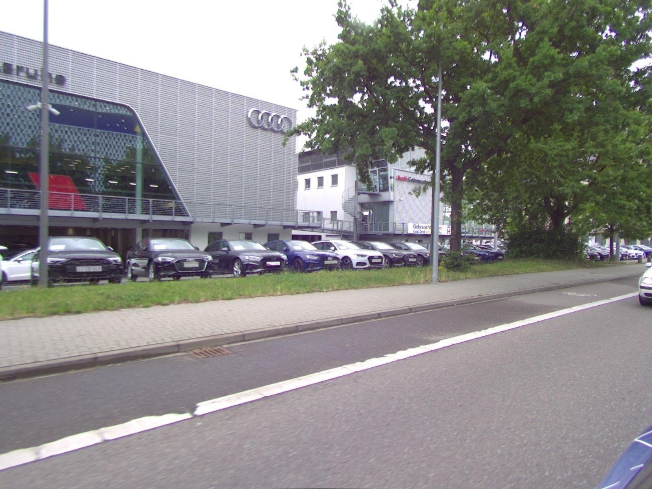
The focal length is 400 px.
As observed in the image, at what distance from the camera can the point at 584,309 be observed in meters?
9.12

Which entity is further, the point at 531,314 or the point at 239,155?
the point at 239,155

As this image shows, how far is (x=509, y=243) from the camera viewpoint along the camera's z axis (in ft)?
86.7

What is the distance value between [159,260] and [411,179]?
34.7m

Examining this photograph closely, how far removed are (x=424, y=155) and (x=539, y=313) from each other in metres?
10.8

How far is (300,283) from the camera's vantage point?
10.5m

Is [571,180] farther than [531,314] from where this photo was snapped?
Yes

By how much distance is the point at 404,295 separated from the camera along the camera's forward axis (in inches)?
395

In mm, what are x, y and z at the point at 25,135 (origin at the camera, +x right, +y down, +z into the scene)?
(-55727, -19484, 74194)

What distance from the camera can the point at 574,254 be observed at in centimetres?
2408

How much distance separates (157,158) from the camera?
87.3ft

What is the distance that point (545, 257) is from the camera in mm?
24217

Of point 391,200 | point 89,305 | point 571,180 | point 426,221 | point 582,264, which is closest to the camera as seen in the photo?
point 89,305

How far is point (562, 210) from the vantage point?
24947 mm

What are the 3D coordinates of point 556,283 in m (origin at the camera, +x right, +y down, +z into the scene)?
(7.87, 1.26, 13.88)

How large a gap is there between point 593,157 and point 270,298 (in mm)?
22189

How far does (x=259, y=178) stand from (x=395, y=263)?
1763cm

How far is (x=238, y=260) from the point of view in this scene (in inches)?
532

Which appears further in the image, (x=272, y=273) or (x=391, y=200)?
(x=391, y=200)

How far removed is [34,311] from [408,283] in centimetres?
920

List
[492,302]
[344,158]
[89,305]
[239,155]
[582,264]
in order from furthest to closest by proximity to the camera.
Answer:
[239,155] > [582,264] > [344,158] > [492,302] > [89,305]

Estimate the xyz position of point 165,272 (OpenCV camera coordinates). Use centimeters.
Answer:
(-456, 76, 1149)

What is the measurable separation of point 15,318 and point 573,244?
26213 mm
